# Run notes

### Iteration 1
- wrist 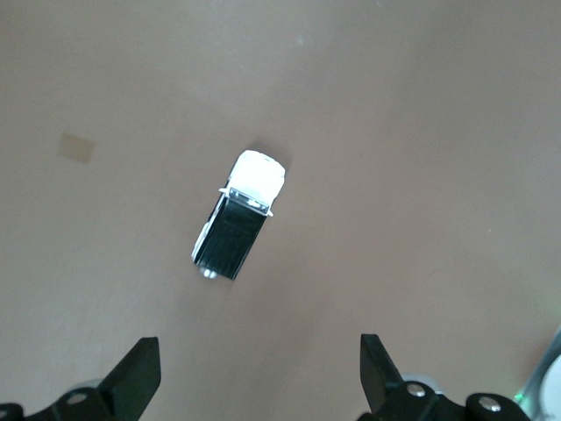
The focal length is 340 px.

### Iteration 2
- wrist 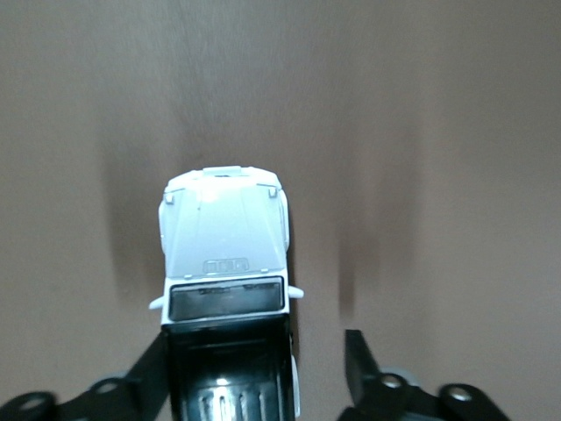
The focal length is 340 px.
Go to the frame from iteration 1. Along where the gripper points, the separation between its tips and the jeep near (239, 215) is 17 cm.
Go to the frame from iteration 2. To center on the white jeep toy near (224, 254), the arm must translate left.
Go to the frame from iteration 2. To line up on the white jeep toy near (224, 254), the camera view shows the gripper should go up.
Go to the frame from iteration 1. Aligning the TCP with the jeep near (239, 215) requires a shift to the left.
